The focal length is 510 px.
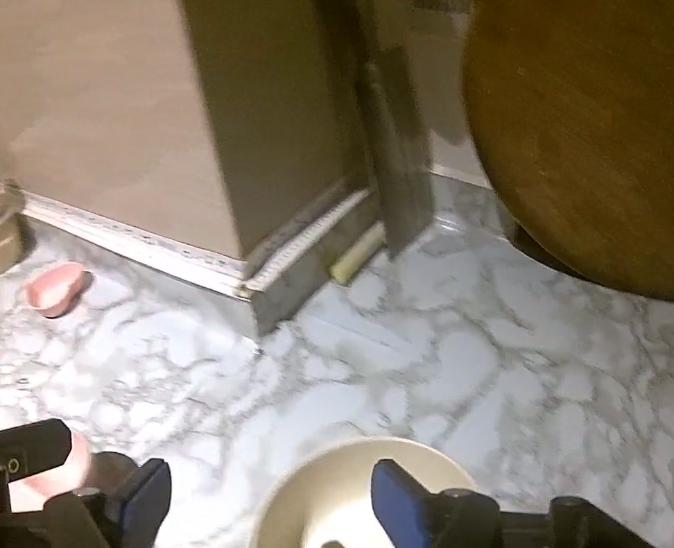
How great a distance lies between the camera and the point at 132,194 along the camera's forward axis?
1.433 ft

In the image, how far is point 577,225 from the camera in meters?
0.433

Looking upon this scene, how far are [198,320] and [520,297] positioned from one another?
0.300 metres

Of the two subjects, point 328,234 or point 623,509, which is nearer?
point 623,509

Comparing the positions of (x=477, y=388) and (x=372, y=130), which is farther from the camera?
(x=372, y=130)

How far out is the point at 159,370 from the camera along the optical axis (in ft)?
1.390

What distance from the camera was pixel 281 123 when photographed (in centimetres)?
39.5

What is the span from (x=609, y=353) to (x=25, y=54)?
23.26 inches

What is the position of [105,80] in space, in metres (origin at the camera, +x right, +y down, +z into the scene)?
(-0.173, -0.156, 0.354)

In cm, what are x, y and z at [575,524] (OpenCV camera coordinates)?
(4.3, 4.1, 7.6)

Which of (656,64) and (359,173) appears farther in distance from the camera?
(359,173)

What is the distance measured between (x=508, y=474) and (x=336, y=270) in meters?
0.245

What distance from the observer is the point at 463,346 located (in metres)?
0.421

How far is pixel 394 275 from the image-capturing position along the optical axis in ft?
1.629

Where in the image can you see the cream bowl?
(340,529)

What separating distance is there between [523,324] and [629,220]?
0.139 m

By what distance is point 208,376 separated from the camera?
414mm

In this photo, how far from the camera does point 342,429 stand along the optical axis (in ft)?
1.200
